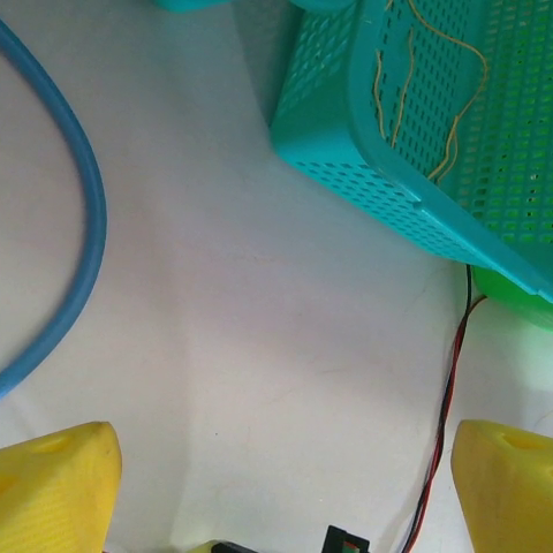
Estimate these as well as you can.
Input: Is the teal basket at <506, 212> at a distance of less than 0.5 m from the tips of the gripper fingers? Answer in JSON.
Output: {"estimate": true}
